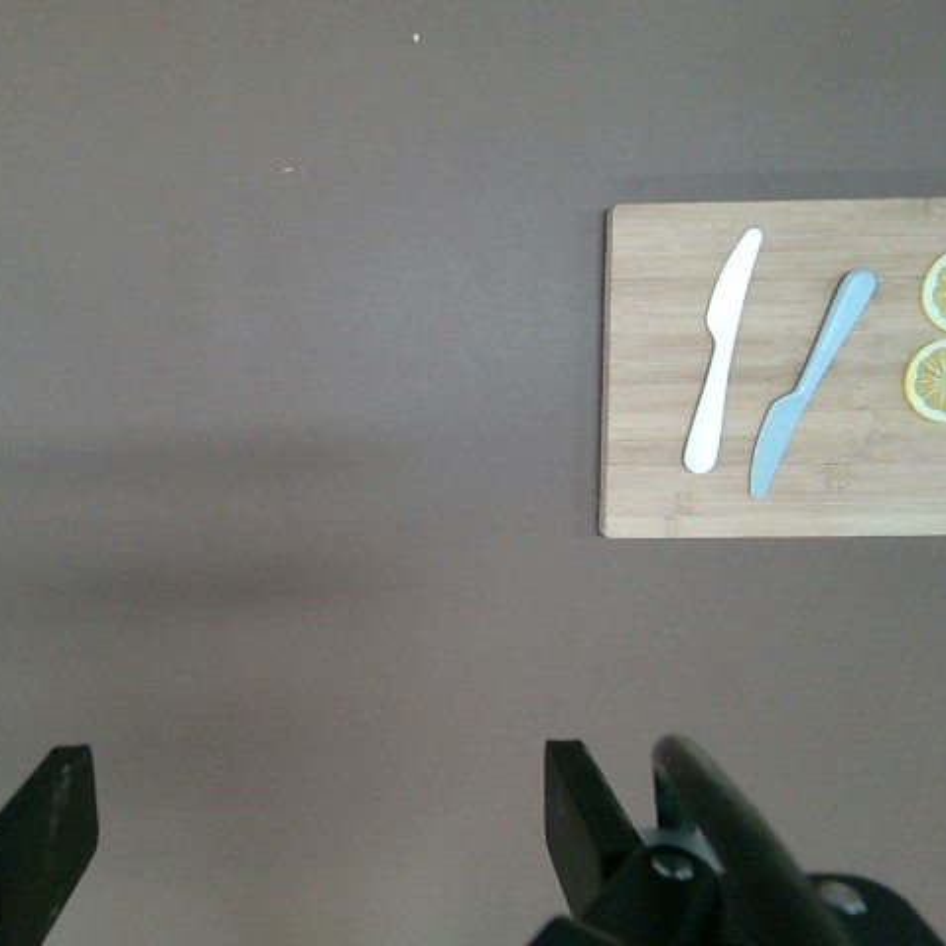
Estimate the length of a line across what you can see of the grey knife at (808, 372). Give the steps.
Physical size: about 16.3 cm
Endpoints: (751, 480), (864, 270)
Size in pixels = sqrt((864 - 751)^2 + (480 - 270)^2) = 238 px
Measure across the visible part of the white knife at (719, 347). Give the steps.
Physical size: about 16.9 cm
Endpoints: (694, 472), (743, 234)
Size in pixels = sqrt((743 - 694)^2 + (472 - 234)^2) = 243 px
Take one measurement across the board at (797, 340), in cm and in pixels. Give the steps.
Physical size: about 23.6 cm
Endpoints: (797, 202), (797, 535)
Size in pixels = 535 - 202 = 333 px
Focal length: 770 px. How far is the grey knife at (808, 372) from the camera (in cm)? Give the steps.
Distance from the camera = focal length * physical size / size in pixels = 770 * 16.3 / 238 = 52.7 cm
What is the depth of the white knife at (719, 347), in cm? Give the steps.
Distance from the camera = focal length * physical size / size in pixels = 770 * 16.9 / 243 = 53.6 cm
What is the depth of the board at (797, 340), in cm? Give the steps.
Distance from the camera = focal length * physical size / size in pixels = 770 * 23.6 / 333 = 54.6 cm
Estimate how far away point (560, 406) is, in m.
0.56
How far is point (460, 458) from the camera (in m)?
0.57
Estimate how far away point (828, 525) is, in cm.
55.5
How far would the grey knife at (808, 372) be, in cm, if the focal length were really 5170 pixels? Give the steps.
Distance from the camera = focal length * physical size / size in pixels = 5170 * 16.3 / 238 = 354.1 cm
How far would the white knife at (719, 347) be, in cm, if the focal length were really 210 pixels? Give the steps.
Distance from the camera = focal length * physical size / size in pixels = 210 * 16.9 / 243 = 14.6 cm
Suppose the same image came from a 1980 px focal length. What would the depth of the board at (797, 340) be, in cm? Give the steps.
Distance from the camera = focal length * physical size / size in pixels = 1980 * 23.6 / 333 = 140.3 cm
